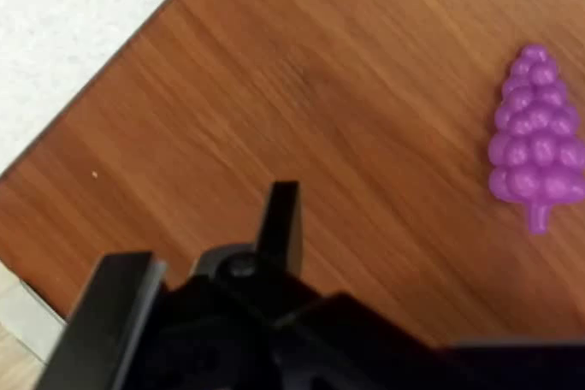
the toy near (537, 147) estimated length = 86 mm
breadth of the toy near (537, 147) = 37 mm
